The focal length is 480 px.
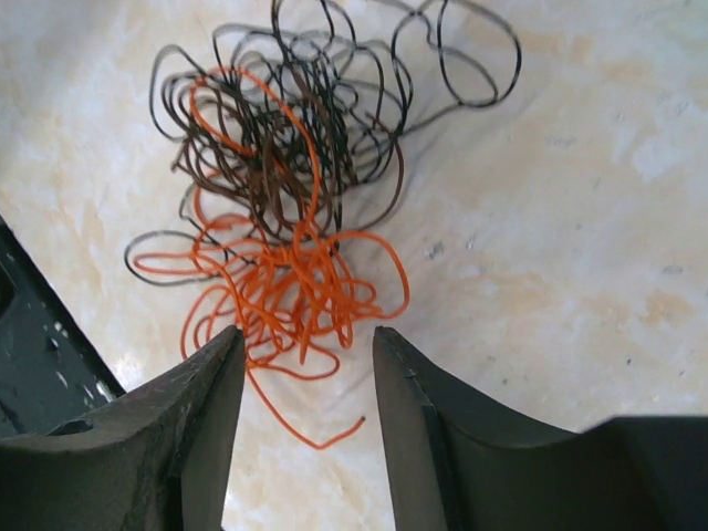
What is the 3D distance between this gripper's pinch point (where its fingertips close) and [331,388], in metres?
0.074

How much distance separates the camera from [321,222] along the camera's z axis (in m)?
0.207

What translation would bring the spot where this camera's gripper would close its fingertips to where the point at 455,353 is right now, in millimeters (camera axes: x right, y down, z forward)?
(55, 15, 51)

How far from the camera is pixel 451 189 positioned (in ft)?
0.662

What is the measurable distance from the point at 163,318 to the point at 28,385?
0.101 metres

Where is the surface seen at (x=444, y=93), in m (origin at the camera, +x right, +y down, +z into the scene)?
(0.037, -0.072, 0.203)

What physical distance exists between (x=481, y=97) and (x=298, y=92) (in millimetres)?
81

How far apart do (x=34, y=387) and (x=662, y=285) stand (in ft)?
1.020

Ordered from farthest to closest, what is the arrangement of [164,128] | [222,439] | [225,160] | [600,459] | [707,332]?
[164,128] > [225,160] > [707,332] > [222,439] > [600,459]

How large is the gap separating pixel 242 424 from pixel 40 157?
0.194 m

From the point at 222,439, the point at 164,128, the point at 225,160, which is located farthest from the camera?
the point at 164,128

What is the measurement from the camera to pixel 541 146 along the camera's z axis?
0.632ft

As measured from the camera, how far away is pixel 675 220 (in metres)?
0.180

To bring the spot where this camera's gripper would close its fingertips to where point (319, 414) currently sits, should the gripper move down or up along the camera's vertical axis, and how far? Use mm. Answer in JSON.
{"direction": "down", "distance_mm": 46}

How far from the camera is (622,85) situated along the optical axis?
0.186m

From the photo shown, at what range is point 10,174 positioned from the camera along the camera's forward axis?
0.272 m

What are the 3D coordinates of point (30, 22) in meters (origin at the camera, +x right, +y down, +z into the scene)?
(-0.192, -0.144, 0.270)

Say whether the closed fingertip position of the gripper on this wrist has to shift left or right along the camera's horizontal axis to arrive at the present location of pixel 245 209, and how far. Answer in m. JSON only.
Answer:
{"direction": "left", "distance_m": 0.039}

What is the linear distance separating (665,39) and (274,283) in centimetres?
18.0

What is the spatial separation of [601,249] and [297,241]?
4.65 inches

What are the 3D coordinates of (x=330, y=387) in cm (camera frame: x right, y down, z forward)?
(-1.1, 5.5, 21.4)

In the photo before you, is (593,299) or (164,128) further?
(164,128)

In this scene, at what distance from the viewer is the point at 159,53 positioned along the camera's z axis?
0.800 ft

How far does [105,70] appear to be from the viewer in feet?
0.832

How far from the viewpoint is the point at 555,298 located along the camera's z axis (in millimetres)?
190

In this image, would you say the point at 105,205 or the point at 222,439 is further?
the point at 105,205

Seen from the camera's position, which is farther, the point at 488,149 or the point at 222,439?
the point at 488,149
